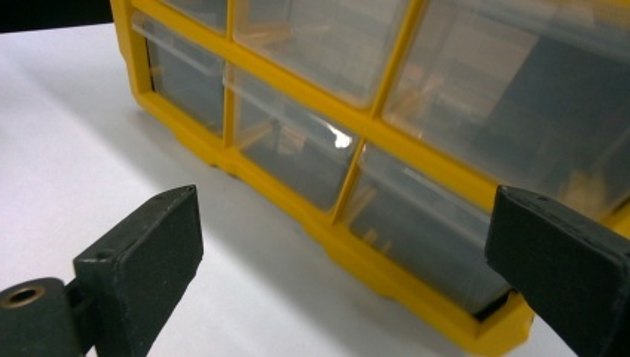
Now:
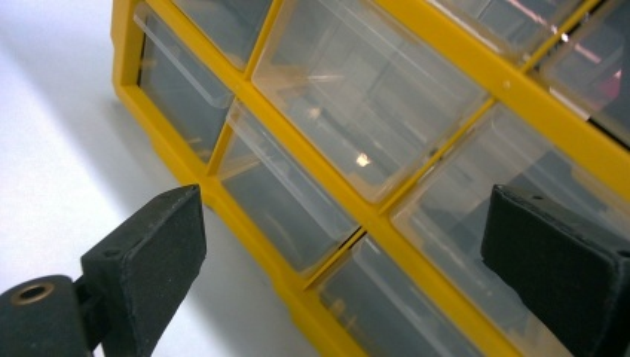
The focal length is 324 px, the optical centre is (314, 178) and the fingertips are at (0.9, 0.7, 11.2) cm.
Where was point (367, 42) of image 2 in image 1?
out of view
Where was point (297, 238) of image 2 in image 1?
[315, 178]
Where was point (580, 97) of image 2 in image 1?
out of view
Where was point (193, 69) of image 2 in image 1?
[188, 51]
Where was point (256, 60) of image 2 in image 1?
[232, 20]
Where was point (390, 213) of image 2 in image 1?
[381, 112]
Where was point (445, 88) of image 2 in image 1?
out of view
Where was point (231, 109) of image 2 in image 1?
[225, 73]
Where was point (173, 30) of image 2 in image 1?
[164, 24]
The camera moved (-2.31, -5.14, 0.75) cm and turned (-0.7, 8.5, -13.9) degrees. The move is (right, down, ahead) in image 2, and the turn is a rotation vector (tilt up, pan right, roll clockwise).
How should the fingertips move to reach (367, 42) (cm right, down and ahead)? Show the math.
Match in image 1: out of view, so can't triangulate
Depth by eye: about 15.9 cm
Right of the camera = (x - centre x) * depth / focal length = (367 - 314) * 15.9 / 324 = 2.6 cm
Down from the camera = (y - centre y) * depth / focal length = (42 - 178) * 15.9 / 324 = -6.7 cm
Offset = (right, down, depth) - fingertips = (2.6, -6.7, 15.9) - (0.9, 0.7, 11.2) = (1.7, -7.4, 4.7) cm
Between the fingers? no
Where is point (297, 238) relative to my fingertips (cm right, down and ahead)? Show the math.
Match in image 1: (315, 178)
Lens distortion: small
With the camera's turn undone = (315, 178) rotated by (0.7, -8.5, 13.9) degrees = (268, 168)
Parallax in y = 168 - 238 = -70 px
Pixels from centre = 168 - 178 = -10 px
Depth = (focal length * move down - pixels from centre * move ahead) / parallax = (324 * (-5.14) - (-10) * 0.75) / (-70) = (-1665.36 - (-7.5)) / (-70) = -1657.86 / (-70) = 23.7 cm
Right of the camera = (x - centre x) * depth / focal length = (297 - 314) * 23.7 / 324 = -1.2 cm
Down from the camera = (y - centre y) * depth / focal length = (238 - 178) * 23.7 / 324 = 4.4 cm
Offset = (right, down, depth) - fingertips = (-1.2, 4.4, 23.7) - (0.9, 0.7, 11.2) = (-2.1, 3.7, 12.5) cm
Between the fingers? no
